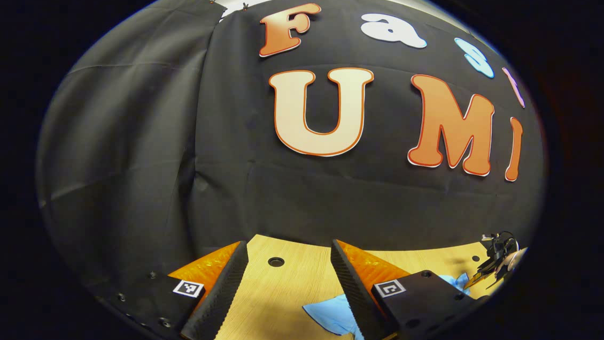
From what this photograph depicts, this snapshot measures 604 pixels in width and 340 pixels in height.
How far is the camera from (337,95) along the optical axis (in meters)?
0.47

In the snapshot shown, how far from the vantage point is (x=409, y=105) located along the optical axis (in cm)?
39.4

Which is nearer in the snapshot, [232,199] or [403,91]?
[403,91]

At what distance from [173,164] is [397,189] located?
2.331 ft

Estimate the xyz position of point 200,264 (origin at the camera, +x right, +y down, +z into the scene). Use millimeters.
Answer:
(-73, 78, 91)

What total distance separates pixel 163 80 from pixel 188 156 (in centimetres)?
33.3

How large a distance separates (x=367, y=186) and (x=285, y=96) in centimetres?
42.5

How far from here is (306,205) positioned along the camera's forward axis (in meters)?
0.59

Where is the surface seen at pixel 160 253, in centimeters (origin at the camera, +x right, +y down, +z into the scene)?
(-48.6, 32.6, 36.7)

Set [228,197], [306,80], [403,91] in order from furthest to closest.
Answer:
[228,197] → [306,80] → [403,91]

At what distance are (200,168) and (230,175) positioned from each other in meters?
0.12

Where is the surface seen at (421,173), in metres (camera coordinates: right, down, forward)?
(0.366, 0.009, 0.428)

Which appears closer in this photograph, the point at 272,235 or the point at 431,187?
the point at 431,187

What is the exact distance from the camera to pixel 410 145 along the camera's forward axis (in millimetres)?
423

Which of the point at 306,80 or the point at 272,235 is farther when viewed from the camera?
the point at 272,235

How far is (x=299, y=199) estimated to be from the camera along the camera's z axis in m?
0.59

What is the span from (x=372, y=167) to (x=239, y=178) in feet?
1.52

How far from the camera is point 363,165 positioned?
19.36 inches

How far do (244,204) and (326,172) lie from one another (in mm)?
347

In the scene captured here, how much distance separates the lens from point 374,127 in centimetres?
45.1

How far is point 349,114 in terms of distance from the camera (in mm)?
467

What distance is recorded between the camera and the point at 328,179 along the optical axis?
54.3cm

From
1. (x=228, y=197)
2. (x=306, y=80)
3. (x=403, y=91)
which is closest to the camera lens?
(x=403, y=91)
